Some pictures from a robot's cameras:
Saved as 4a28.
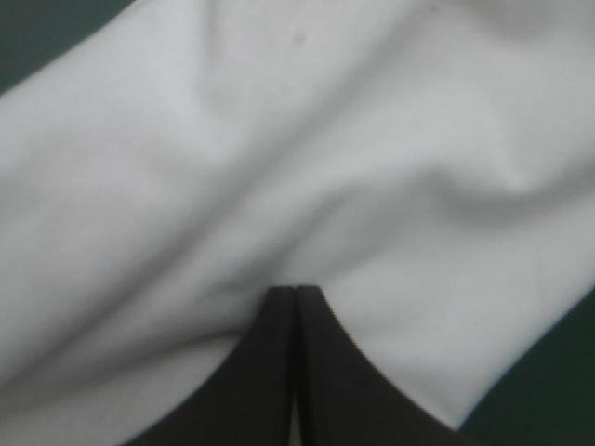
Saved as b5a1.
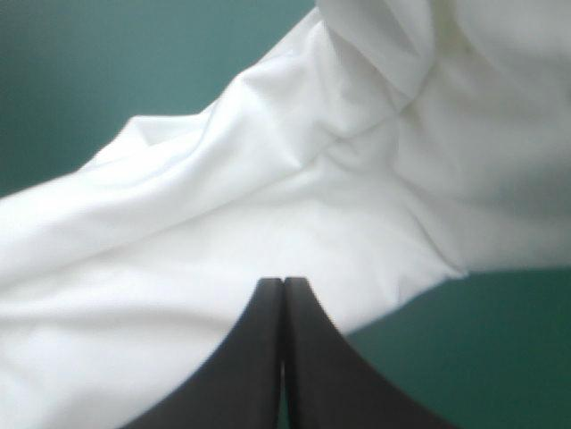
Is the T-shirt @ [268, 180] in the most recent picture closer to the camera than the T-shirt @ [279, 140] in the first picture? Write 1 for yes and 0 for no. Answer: 0
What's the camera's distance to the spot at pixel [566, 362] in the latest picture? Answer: 24.1 centimeters
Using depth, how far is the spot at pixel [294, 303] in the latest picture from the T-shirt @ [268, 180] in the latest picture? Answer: 13.6 centimeters
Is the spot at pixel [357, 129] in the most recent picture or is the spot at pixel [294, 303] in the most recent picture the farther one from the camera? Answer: the spot at pixel [357, 129] in the most recent picture
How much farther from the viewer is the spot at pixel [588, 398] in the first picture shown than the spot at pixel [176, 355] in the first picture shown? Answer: 2.5 centimeters
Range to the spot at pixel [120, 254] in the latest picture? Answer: 22.6 centimeters
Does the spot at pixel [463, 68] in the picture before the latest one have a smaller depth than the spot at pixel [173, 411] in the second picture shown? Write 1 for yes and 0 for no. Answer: 0
